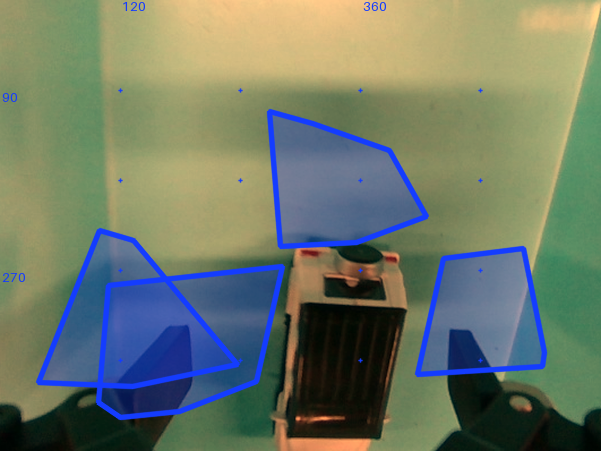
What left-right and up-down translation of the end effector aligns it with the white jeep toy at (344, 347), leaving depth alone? Right 0.01 m / down 0.01 m
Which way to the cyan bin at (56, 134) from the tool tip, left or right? Left
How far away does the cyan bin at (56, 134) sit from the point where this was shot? 0.16 m
